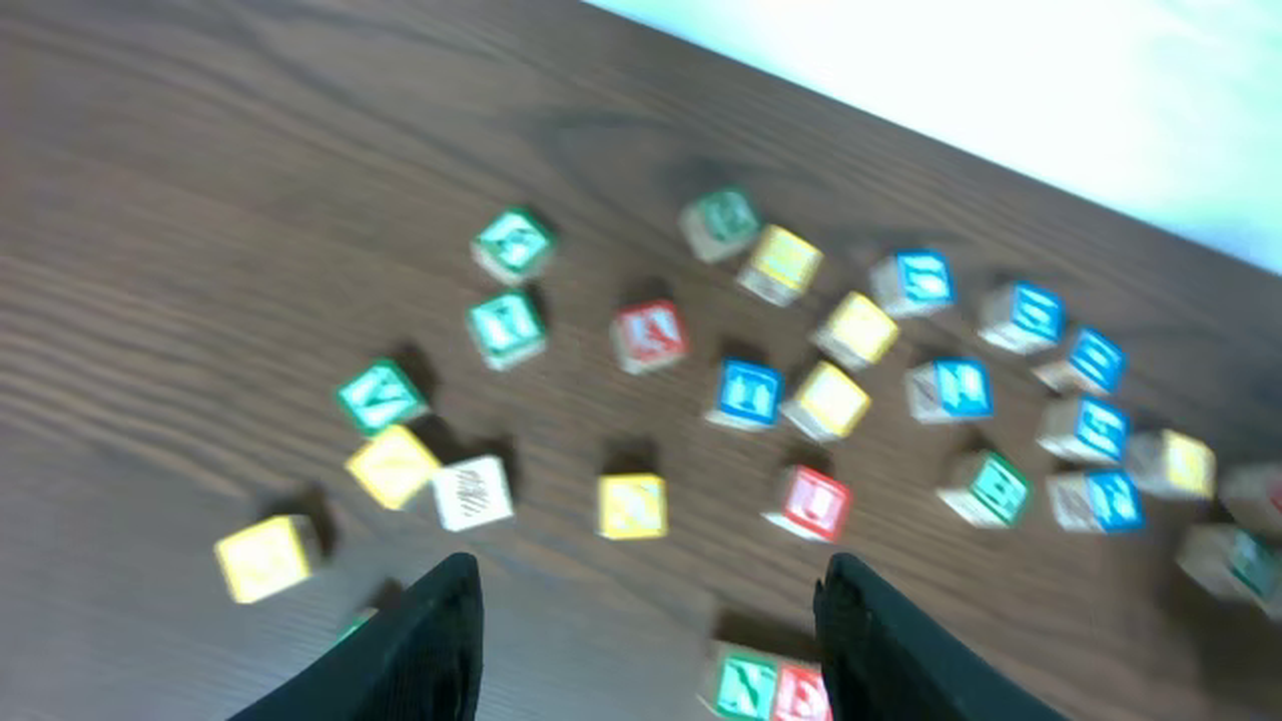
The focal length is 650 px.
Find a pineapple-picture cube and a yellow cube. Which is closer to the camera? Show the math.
Pineapple-picture cube: pixel (856, 333), depth ~ 37.2 cm
Yellow cube: pixel (393, 467), depth ~ 31.0 cm
Compare the depths: 31.0 < 37.2
Closer to the camera: yellow cube
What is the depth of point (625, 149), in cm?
40.4
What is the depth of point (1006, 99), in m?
0.41
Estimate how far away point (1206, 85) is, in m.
0.36
